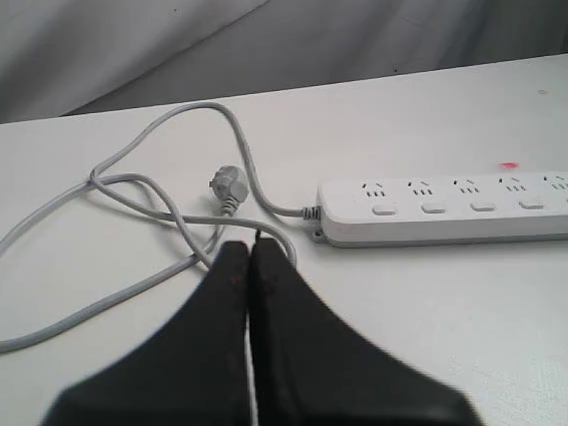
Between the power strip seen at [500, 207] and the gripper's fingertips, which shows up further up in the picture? The power strip seen at [500, 207]
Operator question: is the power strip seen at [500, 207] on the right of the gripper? Yes
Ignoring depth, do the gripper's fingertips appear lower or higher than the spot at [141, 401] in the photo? Higher
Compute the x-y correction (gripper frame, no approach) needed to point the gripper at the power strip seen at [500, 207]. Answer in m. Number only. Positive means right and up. (0.213, -0.111)
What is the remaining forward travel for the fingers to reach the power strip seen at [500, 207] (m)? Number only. 0.278
